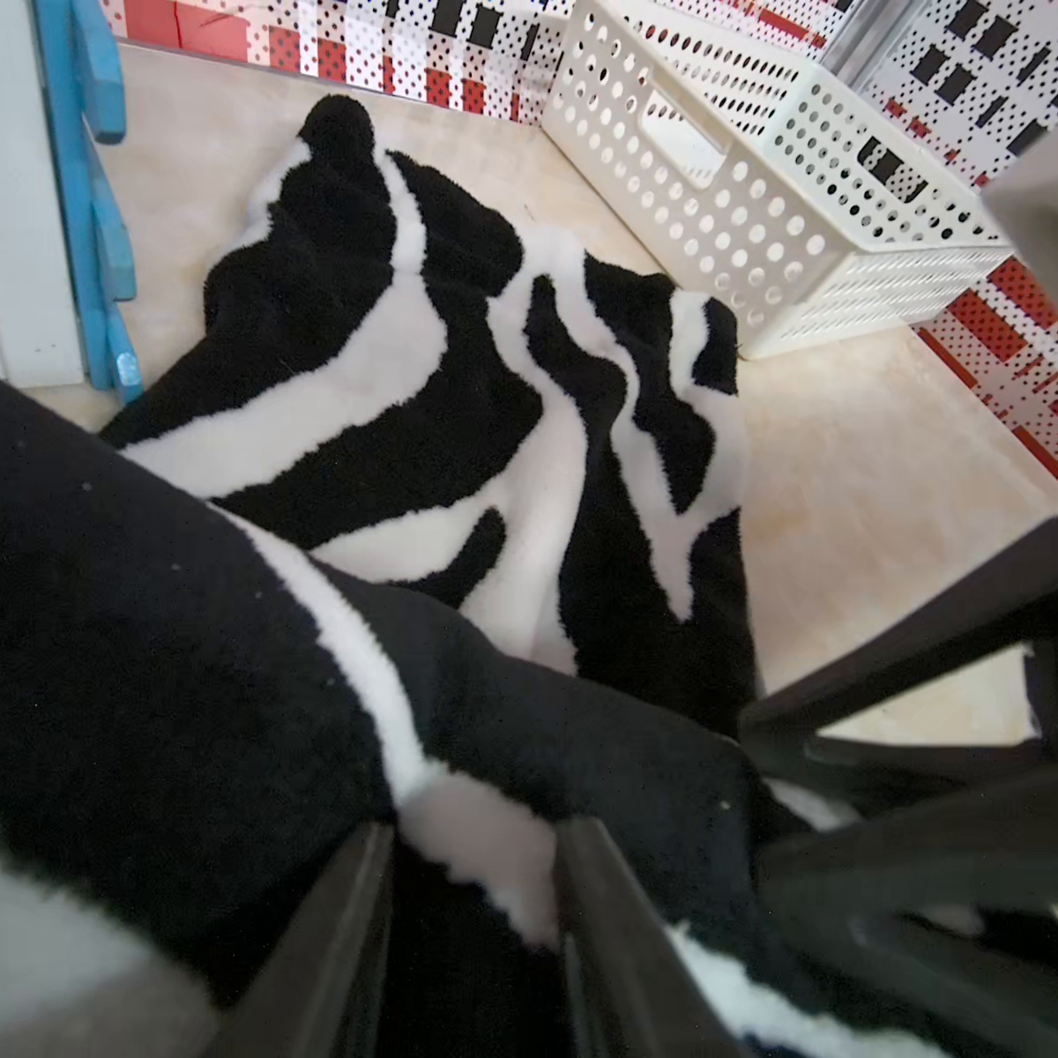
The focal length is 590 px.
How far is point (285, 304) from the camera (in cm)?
21.8
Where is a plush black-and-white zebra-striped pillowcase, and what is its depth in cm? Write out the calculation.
Location: (417, 385)
Opposite edges: (215, 264), (741, 554)
Span in the image = √((741 − 215)² + (554 − 264)²) = 601 px
Physical span ≈ 23.3 cm
Depth = focal length × physical span / span in the image = 590 × 23.3 / 601 = 22.9 cm
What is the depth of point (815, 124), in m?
0.56
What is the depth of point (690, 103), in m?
0.33
